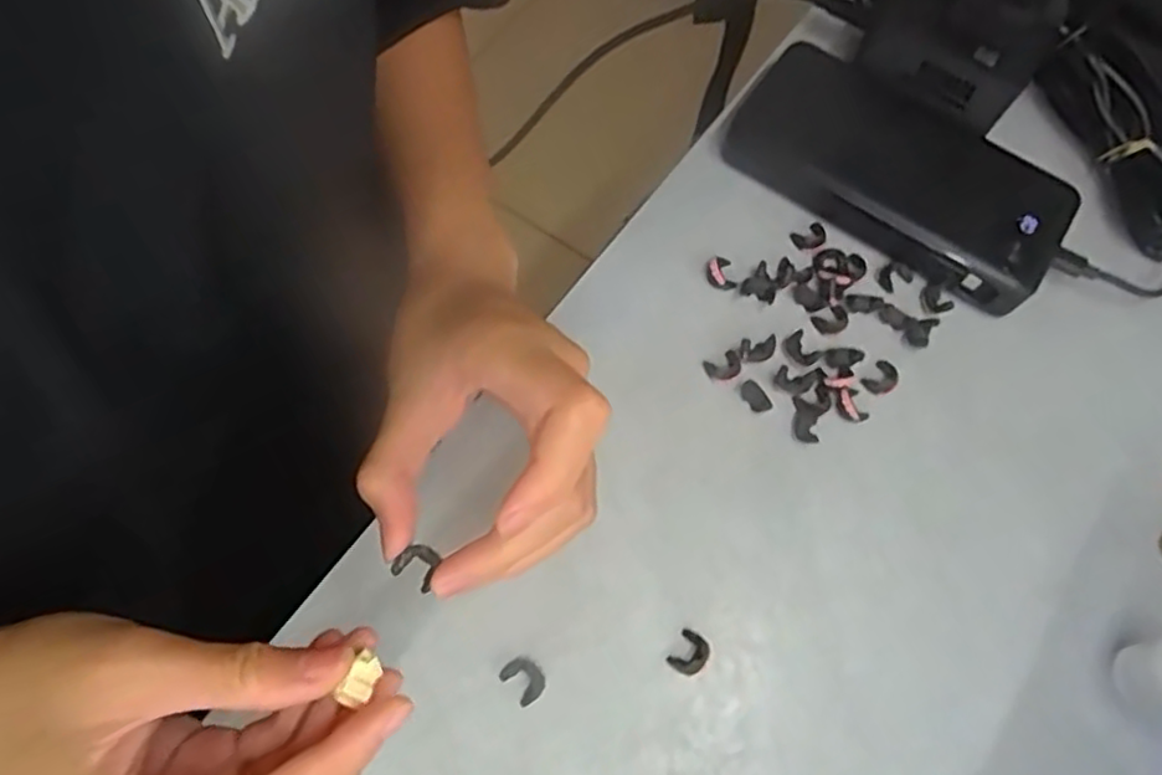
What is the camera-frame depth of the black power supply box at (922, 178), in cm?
36.8
